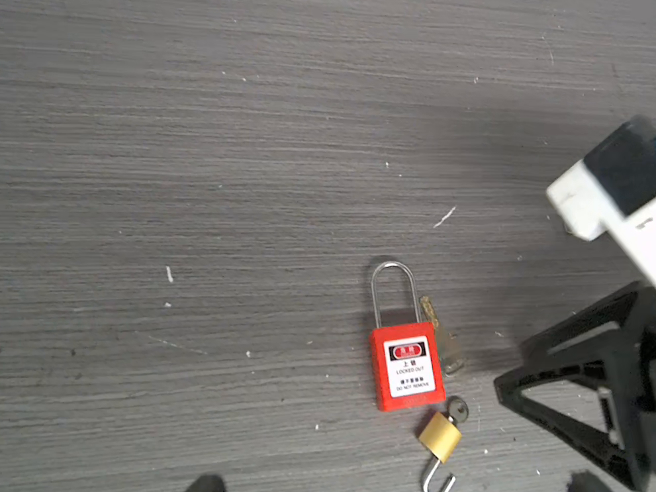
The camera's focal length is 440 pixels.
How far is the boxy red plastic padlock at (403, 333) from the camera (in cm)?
27.9
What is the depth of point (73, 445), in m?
0.24
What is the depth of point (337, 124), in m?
0.34
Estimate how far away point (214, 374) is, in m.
0.26
